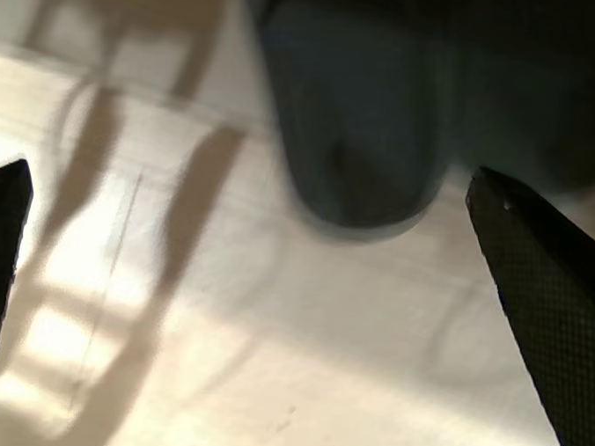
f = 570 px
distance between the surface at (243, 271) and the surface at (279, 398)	0.090 m
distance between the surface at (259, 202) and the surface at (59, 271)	0.157 m
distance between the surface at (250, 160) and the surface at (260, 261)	0.069 m
